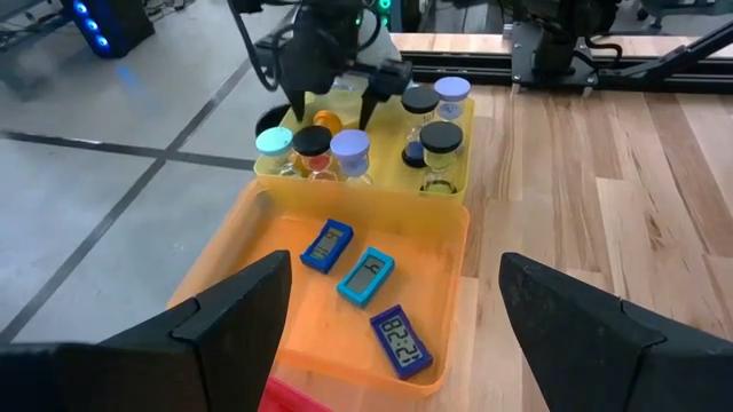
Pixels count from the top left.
Q: Give the along-axis distance from the fingertip plane to the orange tray at (406,223). (in cm) Return JSON.
A: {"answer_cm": 30.2}
Q: Left or right: which way must the jaws travel to line up with the orange tray at (406,223)? Return JSON.
A: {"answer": "right"}
Q: How far across, left or right, is the grey display at (326,242) from the jaws in cm? Return JSON. Count right as positive.
A: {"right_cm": -6.0}
Q: Along the viewing direction, how far away is the yellow tray at (395,176) in cm? Return JSON.
A: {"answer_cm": 50.9}
